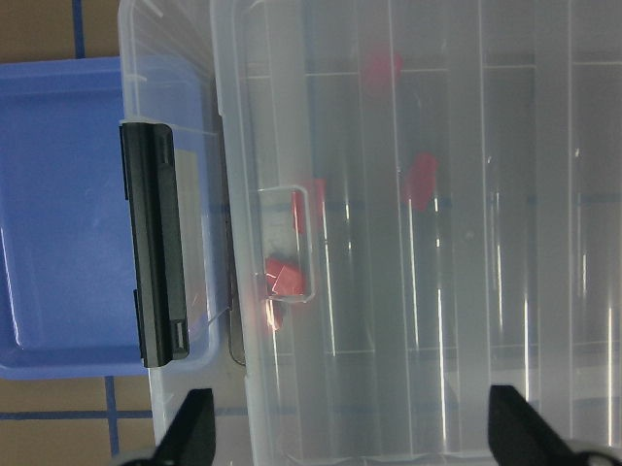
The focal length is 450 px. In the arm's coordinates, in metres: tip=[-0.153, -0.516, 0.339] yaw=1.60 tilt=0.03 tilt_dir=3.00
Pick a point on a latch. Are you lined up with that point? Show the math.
Latch: pixel (151, 243)
Spot straight below the gripper: (326, 262)
Error right in the image ≈ -0.128 m
Error up in the image ≈ 0.041 m
Image right, in the arm's axes = (cos(yaw), sin(yaw)) = (cos(1.60), sin(1.60)) = (-0.029, 1.000)
Image up, in the arm's axes = (-sin(yaw), cos(yaw)) = (-1.000, -0.029)
Move = error right * image right + error up * image up = -0.128 * (-0.029, 1.000) + 0.041 * (-1.000, -0.029) = (-0.037, -0.129) m
New position = tip + move = (-0.153, -0.516) + (-0.037, -0.129) = (-0.190, -0.645) m
Length of the move = sqrt((-0.037)^2 + (-0.129)^2) = 0.134 m
Lined up (within 0.02 m)? 0.134 >= 0.02, so no
